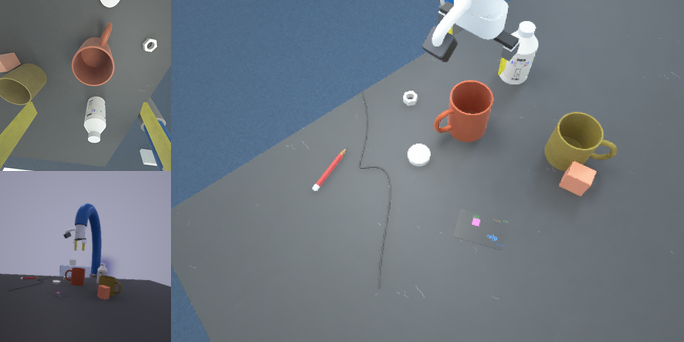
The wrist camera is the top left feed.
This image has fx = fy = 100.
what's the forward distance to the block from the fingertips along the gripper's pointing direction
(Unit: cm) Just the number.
15.2

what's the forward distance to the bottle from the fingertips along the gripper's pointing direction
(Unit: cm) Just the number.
10.9

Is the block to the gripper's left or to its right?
left

